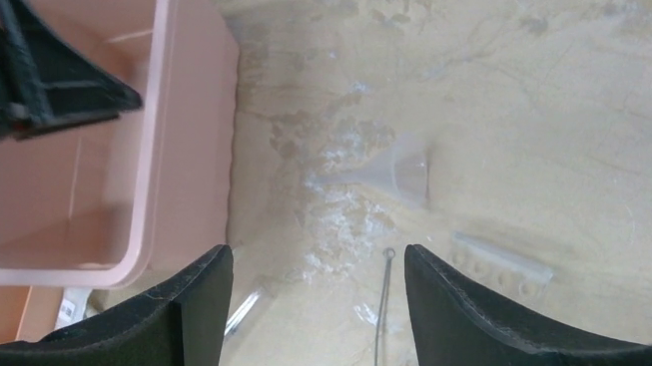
(1) Would a gripper starting at the left edge of the image have more or less risk of hitting the pink bin at column 89, row 206 than one at the right edge?
Solution: More.
(2) If something struck the pink bin at column 89, row 206 on its left as seen in the photo, would the pink bin at column 89, row 206 move toward the middle or the edge of the frame?
Solution: The middle.
